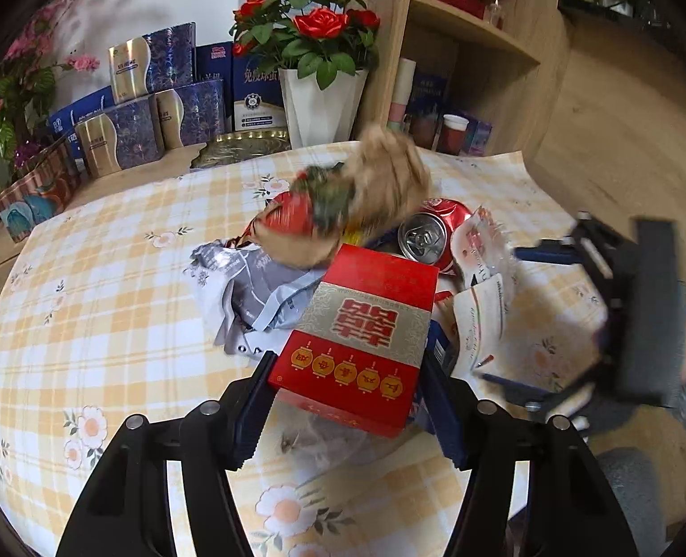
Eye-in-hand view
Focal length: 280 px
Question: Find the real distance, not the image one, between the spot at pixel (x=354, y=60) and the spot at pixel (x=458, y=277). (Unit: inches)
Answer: 16.1 inches

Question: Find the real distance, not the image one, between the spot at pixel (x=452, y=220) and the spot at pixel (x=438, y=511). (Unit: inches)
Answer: 10.6 inches

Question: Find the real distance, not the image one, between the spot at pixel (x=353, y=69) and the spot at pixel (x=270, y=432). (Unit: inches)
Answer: 18.3 inches

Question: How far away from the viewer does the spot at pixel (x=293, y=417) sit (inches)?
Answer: 6.8 inches

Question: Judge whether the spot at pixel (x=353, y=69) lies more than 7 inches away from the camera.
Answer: yes

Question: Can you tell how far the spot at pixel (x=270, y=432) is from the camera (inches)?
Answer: 6.4 inches

